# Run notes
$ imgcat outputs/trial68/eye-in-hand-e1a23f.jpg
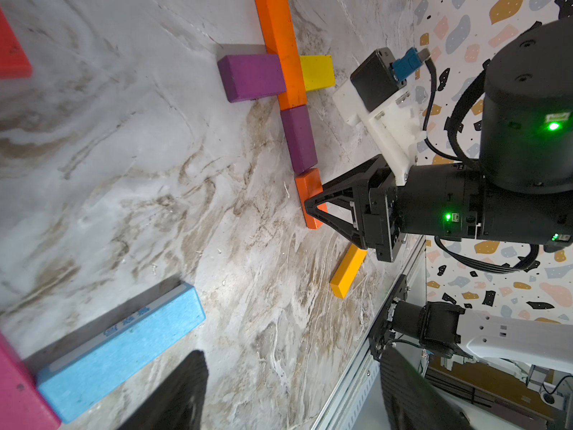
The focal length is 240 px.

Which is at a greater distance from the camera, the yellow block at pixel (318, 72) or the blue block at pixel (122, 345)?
Of the two, the yellow block at pixel (318, 72) and the blue block at pixel (122, 345), the farther is the yellow block.

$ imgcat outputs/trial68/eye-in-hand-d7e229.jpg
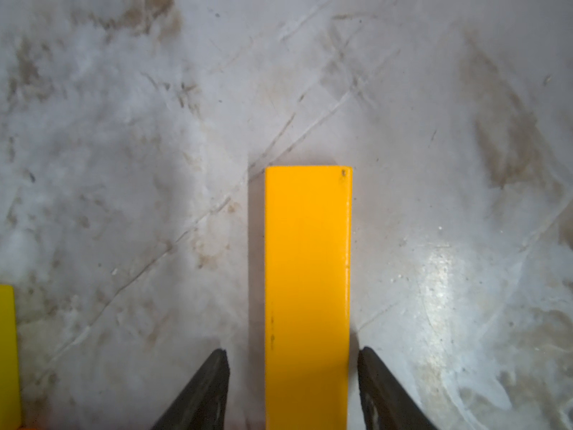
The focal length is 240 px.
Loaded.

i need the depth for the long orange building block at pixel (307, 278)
From the lens, the long orange building block at pixel (307, 278) is about 8.0 centimeters away.

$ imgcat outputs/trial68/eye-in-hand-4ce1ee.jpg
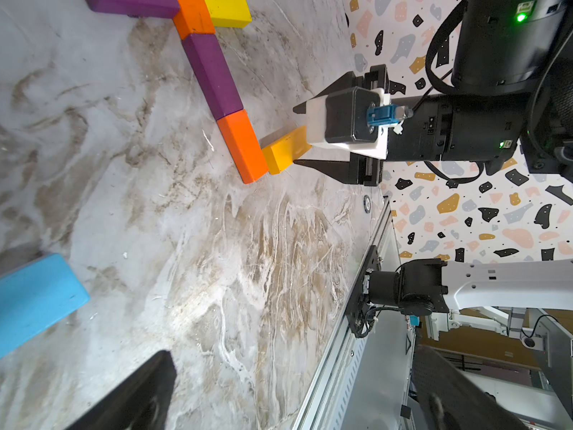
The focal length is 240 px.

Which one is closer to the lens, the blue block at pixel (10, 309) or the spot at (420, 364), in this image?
Between the blue block at pixel (10, 309) and the spot at (420, 364), the one closer to the camera is the spot at (420, 364).

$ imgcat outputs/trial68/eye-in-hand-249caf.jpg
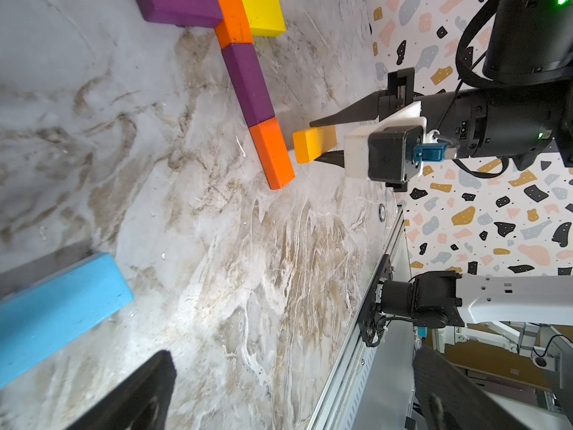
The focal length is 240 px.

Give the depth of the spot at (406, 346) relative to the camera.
The range from the camera to the spot at (406, 346) is 68.7 centimeters.

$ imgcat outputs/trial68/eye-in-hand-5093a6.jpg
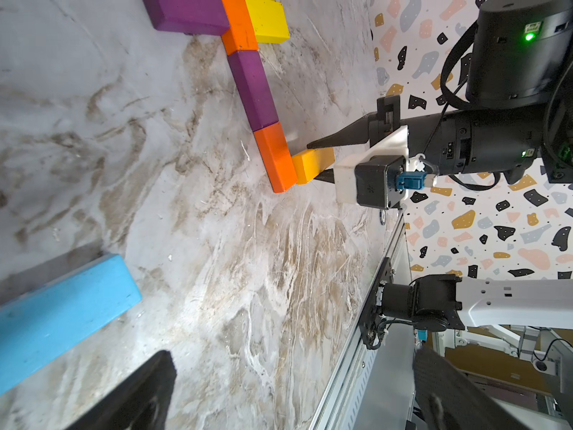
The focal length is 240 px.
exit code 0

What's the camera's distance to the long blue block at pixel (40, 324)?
In camera coordinates, the long blue block at pixel (40, 324) has a depth of 10.7 centimeters.

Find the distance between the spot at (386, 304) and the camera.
The spot at (386, 304) has a depth from the camera of 45.9 centimeters.

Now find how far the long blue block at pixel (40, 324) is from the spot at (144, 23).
Between the spot at (144, 23) and the long blue block at pixel (40, 324), the distance is 17.1 centimeters.

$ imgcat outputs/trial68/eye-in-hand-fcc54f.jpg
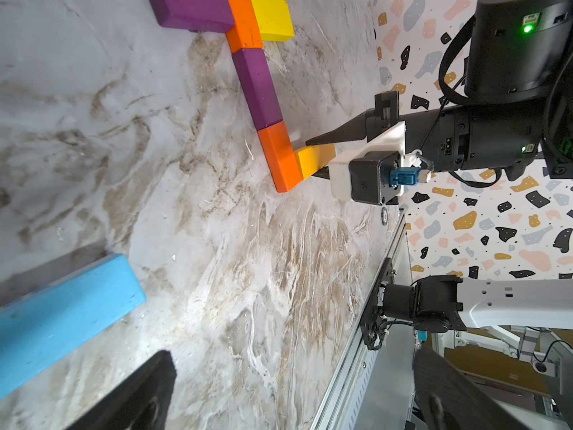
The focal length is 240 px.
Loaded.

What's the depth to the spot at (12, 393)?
Seen from the camera, the spot at (12, 393) lies at a depth of 10.6 centimeters.

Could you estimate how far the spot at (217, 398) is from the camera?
The estimated depth of the spot at (217, 398) from the camera is 18.7 centimeters.

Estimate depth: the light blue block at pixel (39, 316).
The light blue block at pixel (39, 316) appears at a camera distance of 10.4 centimeters.

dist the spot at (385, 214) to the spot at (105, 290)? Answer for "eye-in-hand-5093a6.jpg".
In the real scene, the spot at (385, 214) and the spot at (105, 290) are separated by 55.4 centimeters, point to point.

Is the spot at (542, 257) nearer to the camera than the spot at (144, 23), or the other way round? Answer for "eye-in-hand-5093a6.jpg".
Between the spot at (144, 23) and the spot at (542, 257), the lens is nearest to the spot at (144, 23).

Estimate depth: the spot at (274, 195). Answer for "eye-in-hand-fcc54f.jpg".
The depth of the spot at (274, 195) is 25.0 centimeters.

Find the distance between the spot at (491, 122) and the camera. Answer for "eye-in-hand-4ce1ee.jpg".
The image puts the spot at (491, 122) at a depth of 19.6 centimeters.

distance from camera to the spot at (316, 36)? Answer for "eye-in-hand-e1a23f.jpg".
Seen from the camera, the spot at (316, 36) lies at a depth of 28.3 centimeters.

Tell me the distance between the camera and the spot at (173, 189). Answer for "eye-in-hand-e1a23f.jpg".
The scene depth at the spot at (173, 189) is 17.5 centimeters.

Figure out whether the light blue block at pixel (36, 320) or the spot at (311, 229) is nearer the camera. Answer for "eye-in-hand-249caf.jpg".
Looking at the spot at (311, 229) and the light blue block at pixel (36, 320), what sits nearer the lens is the light blue block at pixel (36, 320).

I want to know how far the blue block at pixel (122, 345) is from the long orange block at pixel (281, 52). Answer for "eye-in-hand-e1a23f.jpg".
The distance from the blue block at pixel (122, 345) to the long orange block at pixel (281, 52) is 24.6 centimeters.

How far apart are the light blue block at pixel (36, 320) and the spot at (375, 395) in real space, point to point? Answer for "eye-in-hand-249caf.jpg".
Between the light blue block at pixel (36, 320) and the spot at (375, 395), the distance is 55.7 centimeters.

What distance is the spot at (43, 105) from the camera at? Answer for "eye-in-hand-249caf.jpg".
Measured from the camera, the spot at (43, 105) is 12.3 centimeters away.

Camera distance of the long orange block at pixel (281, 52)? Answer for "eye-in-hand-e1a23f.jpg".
The long orange block at pixel (281, 52) is at a depth of 22.7 centimeters.

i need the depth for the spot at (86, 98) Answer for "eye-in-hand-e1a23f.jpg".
The range from the camera to the spot at (86, 98) is 13.9 centimeters.

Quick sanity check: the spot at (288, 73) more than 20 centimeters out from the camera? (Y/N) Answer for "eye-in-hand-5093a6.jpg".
Y

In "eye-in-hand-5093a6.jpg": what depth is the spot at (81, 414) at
The spot at (81, 414) lies at roughly 12.6 centimeters from the camera.

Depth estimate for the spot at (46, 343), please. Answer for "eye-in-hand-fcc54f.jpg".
The spot at (46, 343) appears at a camera distance of 10.5 centimeters.

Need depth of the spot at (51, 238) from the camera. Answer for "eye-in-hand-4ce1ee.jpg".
Along the camera's viewing axis, the spot at (51, 238) is 13.2 centimeters out.

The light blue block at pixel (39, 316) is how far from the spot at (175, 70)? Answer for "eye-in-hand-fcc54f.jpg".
Measured point to point, the spot at (175, 70) and the light blue block at pixel (39, 316) are 15.2 centimeters apart.

